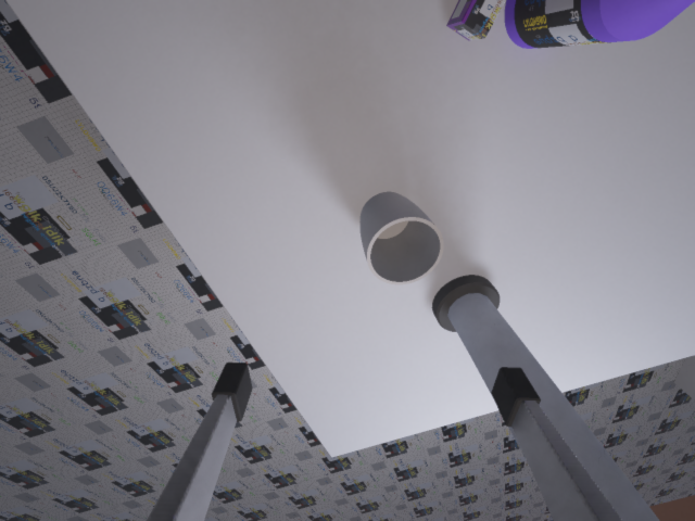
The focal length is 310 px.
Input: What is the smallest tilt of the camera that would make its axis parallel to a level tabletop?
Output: about 57°
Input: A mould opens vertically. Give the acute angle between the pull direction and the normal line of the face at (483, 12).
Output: about 0°
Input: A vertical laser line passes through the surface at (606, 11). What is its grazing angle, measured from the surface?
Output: about 32°
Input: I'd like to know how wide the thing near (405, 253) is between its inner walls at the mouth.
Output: about 7 centimetres
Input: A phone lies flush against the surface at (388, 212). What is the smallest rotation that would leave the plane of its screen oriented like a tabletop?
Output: about 89°
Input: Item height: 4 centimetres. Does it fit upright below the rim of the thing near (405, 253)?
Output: yes
